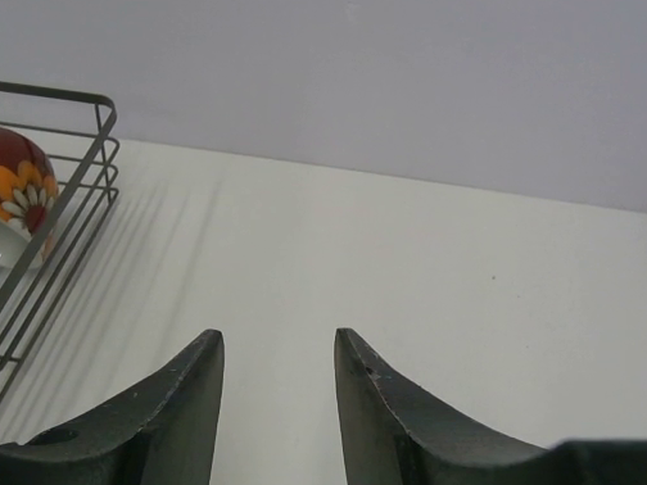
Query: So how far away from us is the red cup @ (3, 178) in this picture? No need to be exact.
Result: 0.34 m
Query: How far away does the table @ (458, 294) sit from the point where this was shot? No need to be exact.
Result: 0.45 m
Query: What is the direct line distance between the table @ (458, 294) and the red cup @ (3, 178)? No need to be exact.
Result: 0.37 m
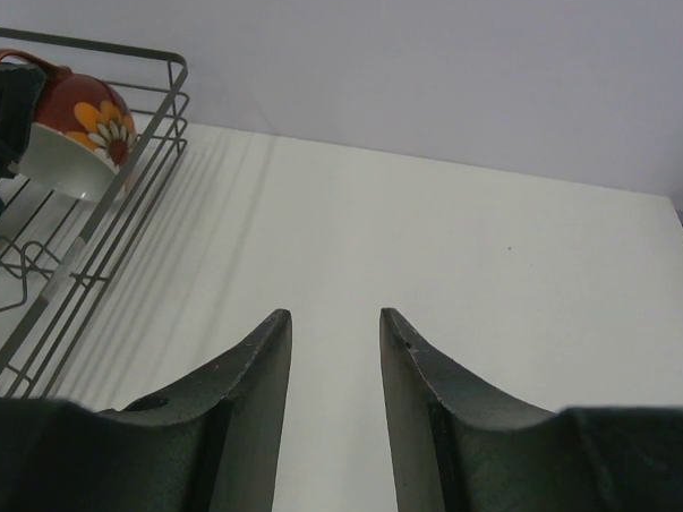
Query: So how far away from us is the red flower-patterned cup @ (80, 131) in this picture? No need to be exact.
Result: 0.35 m
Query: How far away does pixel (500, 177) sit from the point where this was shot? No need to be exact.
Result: 0.52 m
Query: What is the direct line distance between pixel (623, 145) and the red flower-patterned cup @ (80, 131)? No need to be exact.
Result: 0.53 m
